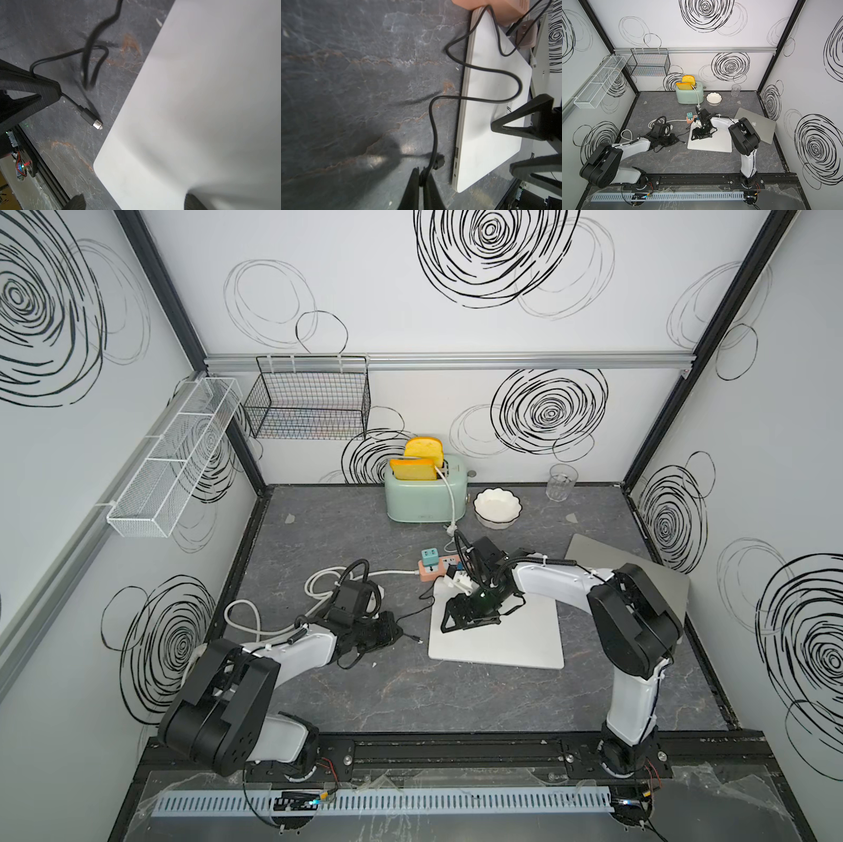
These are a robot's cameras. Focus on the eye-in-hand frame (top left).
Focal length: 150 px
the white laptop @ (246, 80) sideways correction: right: 0.05 meters
